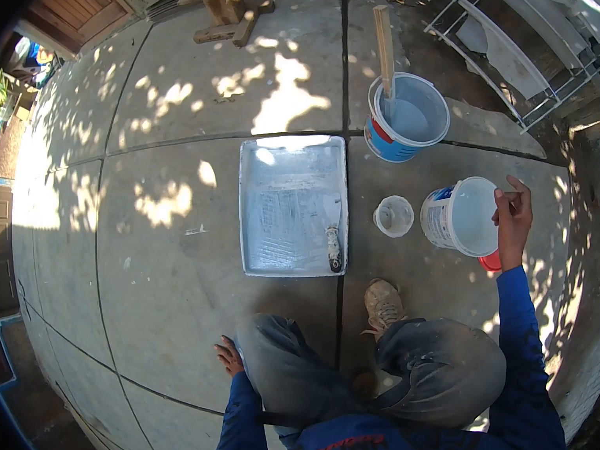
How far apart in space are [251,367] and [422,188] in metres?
0.641

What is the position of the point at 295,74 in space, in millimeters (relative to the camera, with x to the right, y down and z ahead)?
(-25, -475, 662)

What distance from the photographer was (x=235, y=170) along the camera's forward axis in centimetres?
68.0

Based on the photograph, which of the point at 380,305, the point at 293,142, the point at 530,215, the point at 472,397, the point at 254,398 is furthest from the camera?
the point at 293,142

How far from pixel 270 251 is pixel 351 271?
0.751ft

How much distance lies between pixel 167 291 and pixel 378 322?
0.654 meters

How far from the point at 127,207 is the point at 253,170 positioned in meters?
0.519

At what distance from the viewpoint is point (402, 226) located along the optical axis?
1.756 ft

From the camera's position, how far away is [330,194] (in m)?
0.624

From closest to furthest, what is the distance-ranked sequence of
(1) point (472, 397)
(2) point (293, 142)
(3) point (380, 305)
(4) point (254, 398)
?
(1) point (472, 397), (4) point (254, 398), (3) point (380, 305), (2) point (293, 142)

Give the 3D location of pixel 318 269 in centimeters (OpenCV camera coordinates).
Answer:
(4.8, 11.6, 62.0)

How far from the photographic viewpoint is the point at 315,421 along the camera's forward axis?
389 millimetres

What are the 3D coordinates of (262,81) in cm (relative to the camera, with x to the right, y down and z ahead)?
(-13.2, -45.7, 67.7)

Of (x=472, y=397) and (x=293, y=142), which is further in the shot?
(x=293, y=142)

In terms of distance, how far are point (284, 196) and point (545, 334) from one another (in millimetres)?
1212

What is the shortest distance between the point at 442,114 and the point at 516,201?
279mm

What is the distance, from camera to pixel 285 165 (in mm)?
661

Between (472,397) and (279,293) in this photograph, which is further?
(279,293)

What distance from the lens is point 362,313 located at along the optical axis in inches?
25.49

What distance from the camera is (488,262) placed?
582 mm

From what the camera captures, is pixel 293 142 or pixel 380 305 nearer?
pixel 380 305

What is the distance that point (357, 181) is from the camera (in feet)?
2.145

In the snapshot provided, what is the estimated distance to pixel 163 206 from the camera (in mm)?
706
